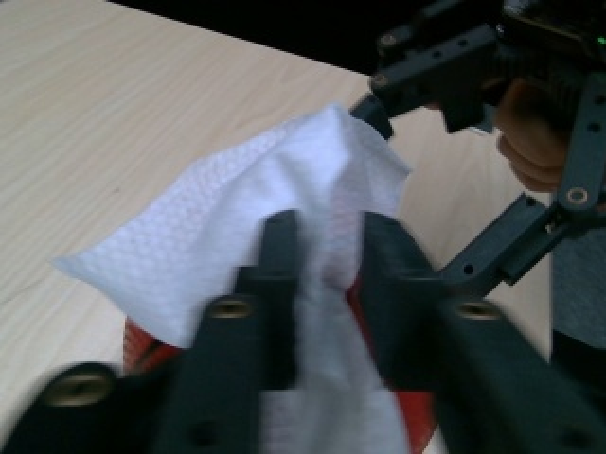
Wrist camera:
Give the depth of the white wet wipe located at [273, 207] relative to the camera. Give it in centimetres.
Roughly 11.9 cm from the viewpoint.

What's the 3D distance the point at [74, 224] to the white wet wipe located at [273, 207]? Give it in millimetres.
Straight line: 209 mm.

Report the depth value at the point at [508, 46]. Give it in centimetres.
16.2 cm or so.

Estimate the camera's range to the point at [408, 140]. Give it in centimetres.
It's about 36.4 cm away.

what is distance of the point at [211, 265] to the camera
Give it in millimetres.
Roughly 116 mm from the viewpoint.

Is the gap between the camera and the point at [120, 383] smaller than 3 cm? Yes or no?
no

